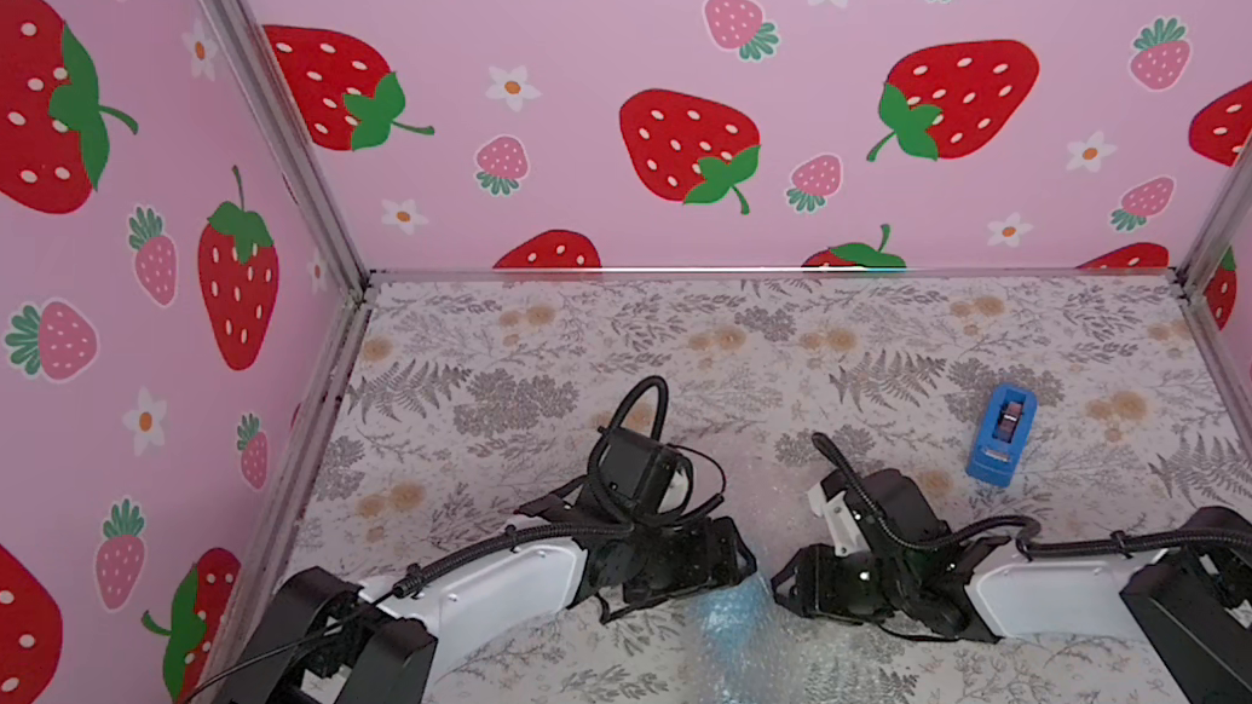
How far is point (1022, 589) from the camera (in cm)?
63.5
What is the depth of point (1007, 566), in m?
0.662
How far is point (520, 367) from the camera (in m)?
1.143
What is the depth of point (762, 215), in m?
1.200
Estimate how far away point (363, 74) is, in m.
1.038
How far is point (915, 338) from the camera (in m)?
1.171
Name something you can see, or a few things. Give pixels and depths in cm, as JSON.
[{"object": "blue tape dispenser", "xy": [1004, 433], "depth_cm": 102.8}]
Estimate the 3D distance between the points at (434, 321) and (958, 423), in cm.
70.0
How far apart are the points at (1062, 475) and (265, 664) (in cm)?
85.4
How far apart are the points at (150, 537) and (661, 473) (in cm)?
50.1
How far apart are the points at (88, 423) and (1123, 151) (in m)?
1.180
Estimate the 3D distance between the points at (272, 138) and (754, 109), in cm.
57.8
